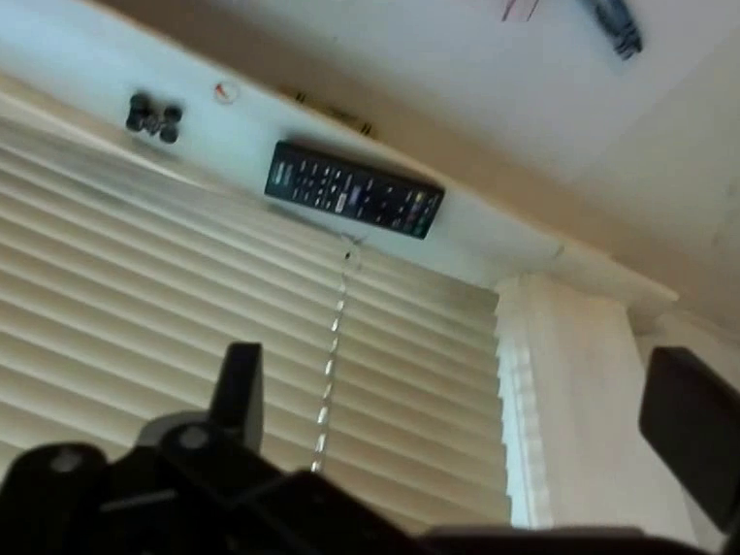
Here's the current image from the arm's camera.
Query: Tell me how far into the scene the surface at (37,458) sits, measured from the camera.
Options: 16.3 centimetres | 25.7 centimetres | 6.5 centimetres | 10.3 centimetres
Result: 10.3 centimetres
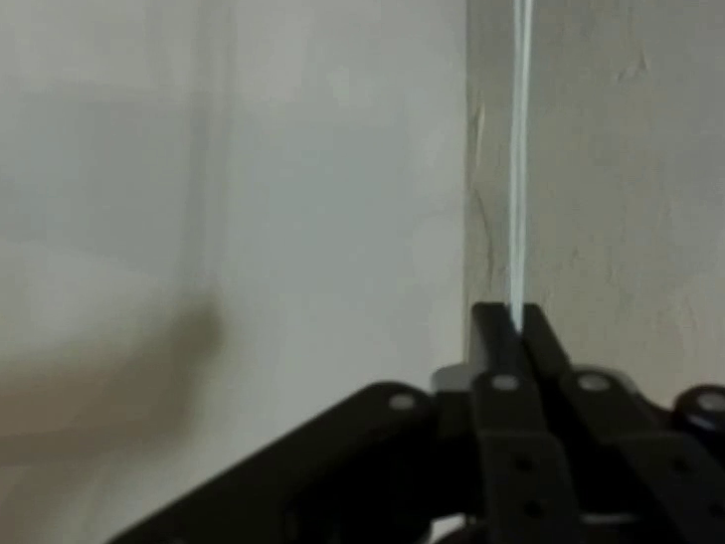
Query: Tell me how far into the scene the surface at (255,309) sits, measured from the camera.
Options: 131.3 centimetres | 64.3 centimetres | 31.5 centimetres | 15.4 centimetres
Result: 31.5 centimetres
